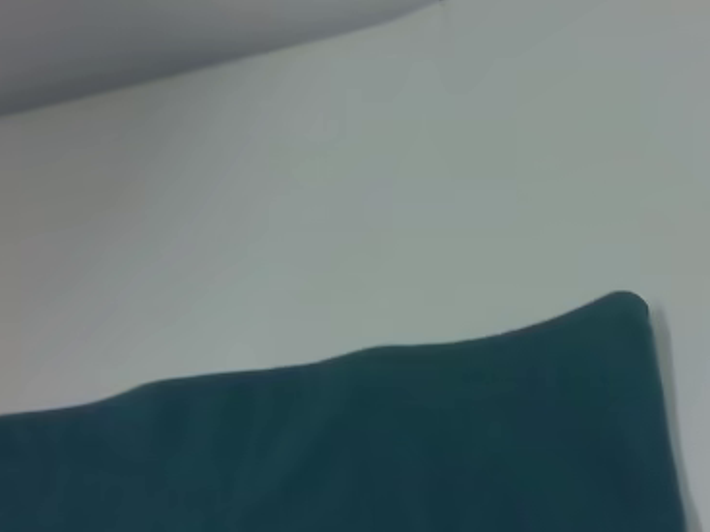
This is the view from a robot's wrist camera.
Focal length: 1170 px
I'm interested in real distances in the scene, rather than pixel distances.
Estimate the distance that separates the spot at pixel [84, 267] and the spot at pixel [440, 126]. 204 millimetres
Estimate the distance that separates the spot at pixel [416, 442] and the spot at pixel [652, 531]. 95 millimetres
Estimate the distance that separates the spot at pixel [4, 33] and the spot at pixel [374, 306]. 480 millimetres
